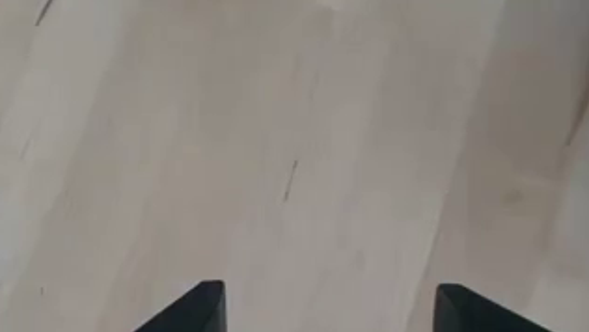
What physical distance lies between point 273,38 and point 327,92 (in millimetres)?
43

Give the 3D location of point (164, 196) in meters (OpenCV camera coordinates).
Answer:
(-0.065, 0.016, 0.301)

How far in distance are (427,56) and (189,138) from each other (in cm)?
12.7

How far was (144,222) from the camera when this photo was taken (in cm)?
29.8

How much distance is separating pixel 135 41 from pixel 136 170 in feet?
0.241

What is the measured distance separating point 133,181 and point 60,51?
8.9 cm

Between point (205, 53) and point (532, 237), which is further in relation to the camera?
point (205, 53)

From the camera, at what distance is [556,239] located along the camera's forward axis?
279mm

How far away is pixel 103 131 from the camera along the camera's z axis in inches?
12.46

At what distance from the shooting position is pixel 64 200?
1.002 feet

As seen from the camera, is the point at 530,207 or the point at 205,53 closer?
the point at 530,207

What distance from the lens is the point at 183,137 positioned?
31.2 cm

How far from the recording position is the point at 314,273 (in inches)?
11.12

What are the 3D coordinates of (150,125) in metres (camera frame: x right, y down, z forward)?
(-0.075, -0.020, 0.315)

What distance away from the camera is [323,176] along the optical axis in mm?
298

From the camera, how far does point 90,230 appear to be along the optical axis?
0.299 m

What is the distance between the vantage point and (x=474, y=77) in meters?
0.309

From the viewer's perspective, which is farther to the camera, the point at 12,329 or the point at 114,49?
the point at 114,49

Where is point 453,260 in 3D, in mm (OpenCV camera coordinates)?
(73, 43, 279)

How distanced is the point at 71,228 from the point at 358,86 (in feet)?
0.528

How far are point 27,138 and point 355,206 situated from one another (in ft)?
0.577
